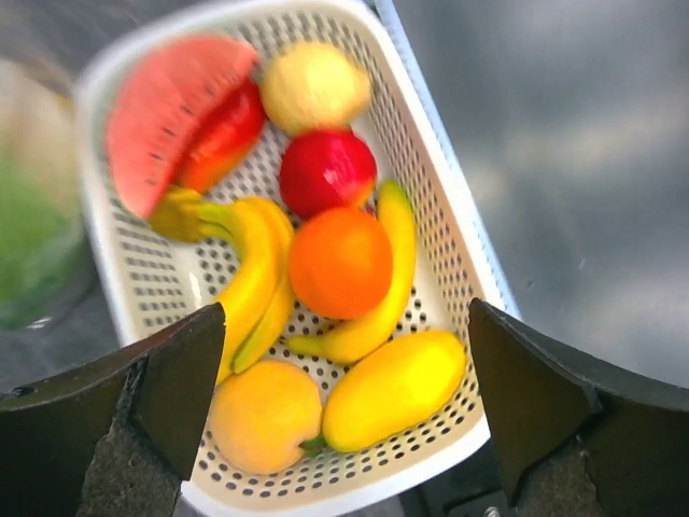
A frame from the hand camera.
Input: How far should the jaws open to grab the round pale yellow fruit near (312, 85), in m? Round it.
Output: 0.08
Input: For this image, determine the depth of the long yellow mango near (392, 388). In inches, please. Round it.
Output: 12
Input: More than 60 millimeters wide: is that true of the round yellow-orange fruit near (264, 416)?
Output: yep
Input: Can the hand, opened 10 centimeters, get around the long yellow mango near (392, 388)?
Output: yep
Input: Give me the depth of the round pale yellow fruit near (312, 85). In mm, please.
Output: 316
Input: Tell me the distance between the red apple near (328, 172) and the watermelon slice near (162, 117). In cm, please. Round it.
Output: 13
